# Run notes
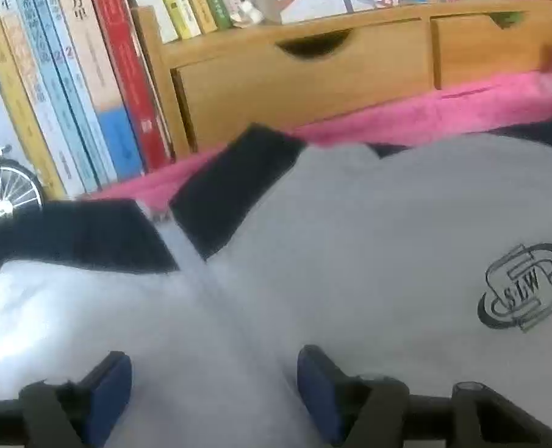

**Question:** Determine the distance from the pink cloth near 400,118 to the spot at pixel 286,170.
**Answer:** 15.8 centimetres

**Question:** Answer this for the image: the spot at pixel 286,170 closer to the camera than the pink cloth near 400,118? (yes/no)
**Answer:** yes

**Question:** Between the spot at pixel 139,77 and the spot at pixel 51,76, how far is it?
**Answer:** 6.5 centimetres

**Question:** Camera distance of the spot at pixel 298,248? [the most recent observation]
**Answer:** 18.8 centimetres

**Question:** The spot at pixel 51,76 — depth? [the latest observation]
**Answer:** 28.5 centimetres

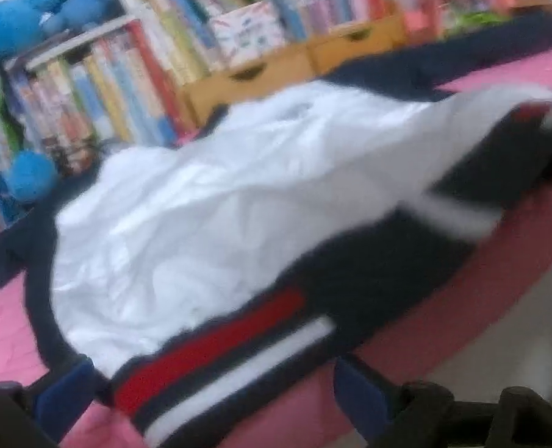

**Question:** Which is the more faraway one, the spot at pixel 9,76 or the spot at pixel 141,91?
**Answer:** the spot at pixel 141,91

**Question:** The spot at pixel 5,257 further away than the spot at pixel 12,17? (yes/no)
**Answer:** no

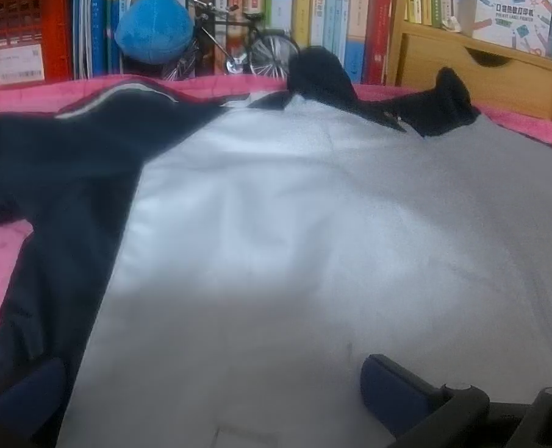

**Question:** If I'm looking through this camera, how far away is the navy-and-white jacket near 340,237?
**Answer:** 19.9 centimetres

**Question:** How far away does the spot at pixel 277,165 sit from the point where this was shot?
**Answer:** 26.0 centimetres

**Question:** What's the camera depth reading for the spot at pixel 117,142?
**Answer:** 26.8 centimetres

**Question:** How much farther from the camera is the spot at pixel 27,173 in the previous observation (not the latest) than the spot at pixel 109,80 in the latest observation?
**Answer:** 14.1 centimetres

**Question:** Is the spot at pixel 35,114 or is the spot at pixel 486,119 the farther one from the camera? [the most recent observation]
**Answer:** the spot at pixel 486,119

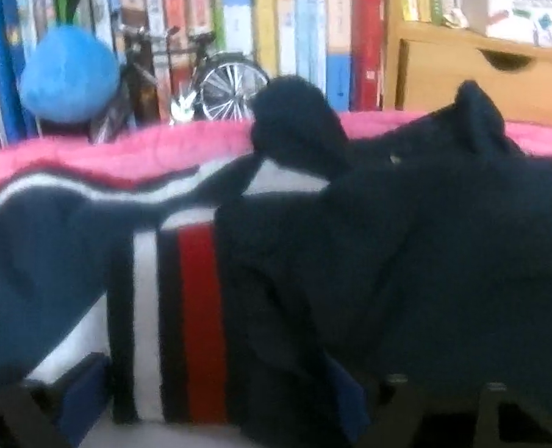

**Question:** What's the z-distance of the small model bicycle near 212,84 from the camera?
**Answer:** 36.6 centimetres

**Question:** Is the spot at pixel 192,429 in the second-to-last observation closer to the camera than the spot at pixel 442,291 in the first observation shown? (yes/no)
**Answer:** yes

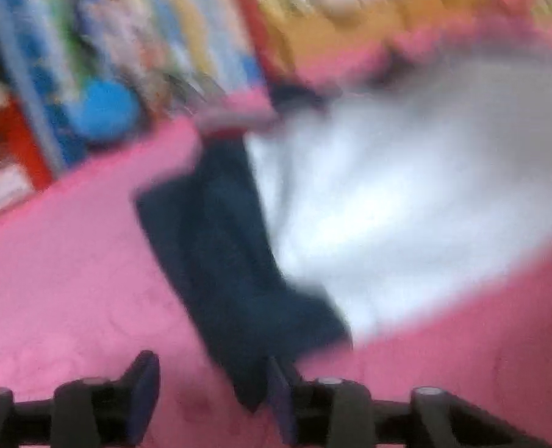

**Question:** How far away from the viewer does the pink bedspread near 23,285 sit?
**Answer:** 33.1 centimetres

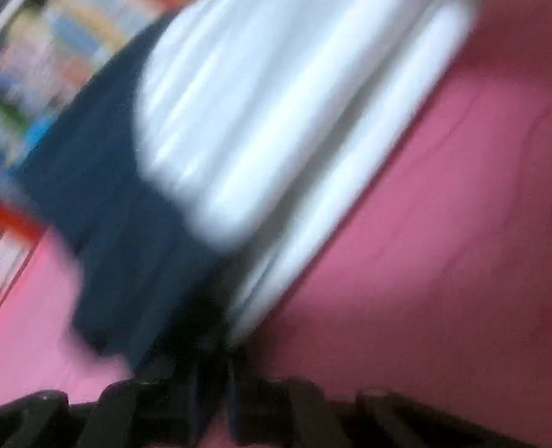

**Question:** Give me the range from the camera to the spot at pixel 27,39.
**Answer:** 50.0 centimetres

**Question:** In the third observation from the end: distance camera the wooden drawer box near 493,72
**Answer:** 37.3 centimetres

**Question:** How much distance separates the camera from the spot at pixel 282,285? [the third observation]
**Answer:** 16.9 centimetres

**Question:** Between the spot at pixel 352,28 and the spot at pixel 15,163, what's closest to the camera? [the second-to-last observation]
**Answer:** the spot at pixel 15,163

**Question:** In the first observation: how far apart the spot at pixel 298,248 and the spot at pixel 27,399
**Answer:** 12.7 centimetres

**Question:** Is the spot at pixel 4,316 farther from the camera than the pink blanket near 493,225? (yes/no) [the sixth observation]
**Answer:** yes

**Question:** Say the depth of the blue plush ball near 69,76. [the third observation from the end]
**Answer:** 28.5 centimetres

